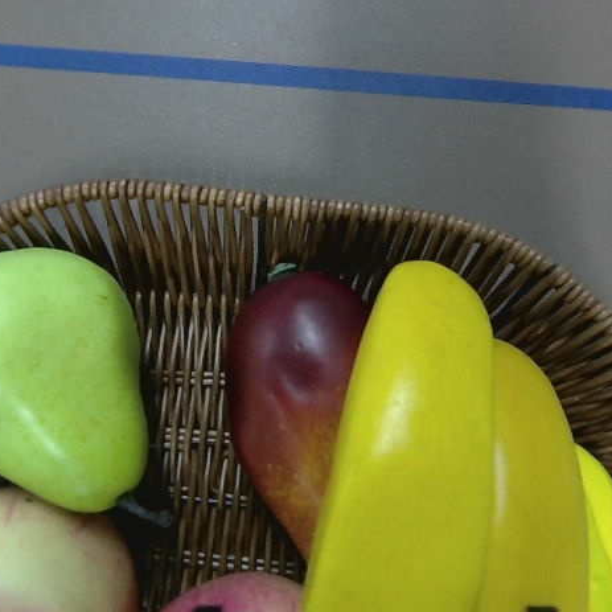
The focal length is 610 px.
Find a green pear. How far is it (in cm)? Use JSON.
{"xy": [17, 341], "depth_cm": 18.0}
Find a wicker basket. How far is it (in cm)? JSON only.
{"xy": [188, 249], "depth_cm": 23.0}
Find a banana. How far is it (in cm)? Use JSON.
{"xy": [402, 532], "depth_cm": 14.4}
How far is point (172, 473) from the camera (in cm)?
23.9
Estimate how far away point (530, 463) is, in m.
0.146
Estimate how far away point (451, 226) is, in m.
0.209
